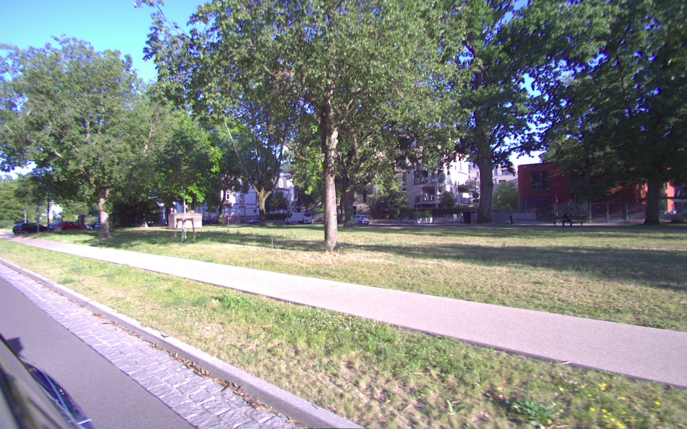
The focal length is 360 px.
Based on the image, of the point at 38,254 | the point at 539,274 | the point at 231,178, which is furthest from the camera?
the point at 231,178

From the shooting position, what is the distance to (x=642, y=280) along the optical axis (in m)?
5.59

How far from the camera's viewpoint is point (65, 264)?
11828 millimetres

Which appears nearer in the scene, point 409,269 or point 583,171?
point 409,269

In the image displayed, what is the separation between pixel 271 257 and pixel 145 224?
44.4 m

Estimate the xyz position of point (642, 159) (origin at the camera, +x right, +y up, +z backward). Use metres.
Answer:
(17.44, 2.99, -20.48)

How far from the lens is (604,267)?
6.90 m

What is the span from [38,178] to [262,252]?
30978mm

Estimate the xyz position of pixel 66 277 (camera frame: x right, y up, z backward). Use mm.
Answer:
(-6819, -1563, -8942)

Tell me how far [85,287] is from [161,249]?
7437 mm

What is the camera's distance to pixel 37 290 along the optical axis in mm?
7872

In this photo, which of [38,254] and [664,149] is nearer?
[38,254]

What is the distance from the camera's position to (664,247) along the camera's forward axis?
35.4ft

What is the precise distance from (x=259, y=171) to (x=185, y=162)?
21286mm

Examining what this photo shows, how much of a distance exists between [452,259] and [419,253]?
1.91m

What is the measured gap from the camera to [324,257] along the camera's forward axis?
9707 mm

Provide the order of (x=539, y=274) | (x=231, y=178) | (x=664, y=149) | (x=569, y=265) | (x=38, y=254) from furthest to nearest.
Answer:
1. (x=231, y=178)
2. (x=664, y=149)
3. (x=38, y=254)
4. (x=569, y=265)
5. (x=539, y=274)

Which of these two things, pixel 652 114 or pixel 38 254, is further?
pixel 652 114

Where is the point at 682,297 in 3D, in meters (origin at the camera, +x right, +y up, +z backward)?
(4.59, -1.10, -4.77)

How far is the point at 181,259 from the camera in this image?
11798 millimetres

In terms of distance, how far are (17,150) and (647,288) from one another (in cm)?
2817

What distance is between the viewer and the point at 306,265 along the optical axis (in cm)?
924

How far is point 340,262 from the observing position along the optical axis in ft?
30.1
